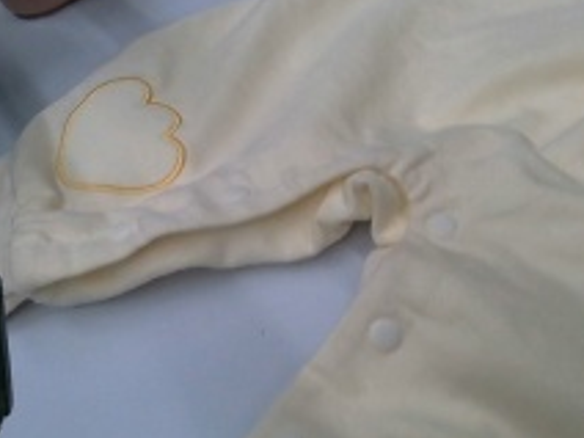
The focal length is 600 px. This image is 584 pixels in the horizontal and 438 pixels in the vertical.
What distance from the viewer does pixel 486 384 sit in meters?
0.162

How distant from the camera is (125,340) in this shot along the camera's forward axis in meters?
0.211

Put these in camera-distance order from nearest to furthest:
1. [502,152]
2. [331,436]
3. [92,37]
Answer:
[331,436] < [502,152] < [92,37]

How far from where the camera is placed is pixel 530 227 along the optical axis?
7.36 inches

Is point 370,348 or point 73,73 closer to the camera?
point 370,348

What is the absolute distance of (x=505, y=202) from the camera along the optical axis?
0.194 meters

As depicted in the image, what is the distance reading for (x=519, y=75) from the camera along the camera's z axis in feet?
0.786

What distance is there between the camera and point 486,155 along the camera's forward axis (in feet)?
0.678

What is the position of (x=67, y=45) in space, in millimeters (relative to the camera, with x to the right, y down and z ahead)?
(-129, -99, 337)

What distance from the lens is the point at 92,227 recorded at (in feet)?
0.702

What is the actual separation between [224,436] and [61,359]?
0.232 feet

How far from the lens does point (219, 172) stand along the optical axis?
22.9 centimetres

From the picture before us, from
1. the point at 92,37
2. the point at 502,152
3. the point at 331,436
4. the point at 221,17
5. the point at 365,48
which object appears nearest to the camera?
the point at 331,436

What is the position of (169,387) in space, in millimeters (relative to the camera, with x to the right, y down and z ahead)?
(-41, 57, 196)

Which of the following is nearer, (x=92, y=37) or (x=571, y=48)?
(x=571, y=48)

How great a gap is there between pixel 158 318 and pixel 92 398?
0.118ft

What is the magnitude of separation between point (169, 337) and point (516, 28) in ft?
0.618

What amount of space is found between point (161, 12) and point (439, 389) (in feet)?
0.864

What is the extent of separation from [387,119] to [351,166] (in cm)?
4.6

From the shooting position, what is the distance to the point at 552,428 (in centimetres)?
15.6

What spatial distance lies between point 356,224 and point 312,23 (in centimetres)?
11.6

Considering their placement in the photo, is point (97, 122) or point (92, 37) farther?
point (92, 37)

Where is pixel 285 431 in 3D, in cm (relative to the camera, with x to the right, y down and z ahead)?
(-0.2, 5.8, 16.0)
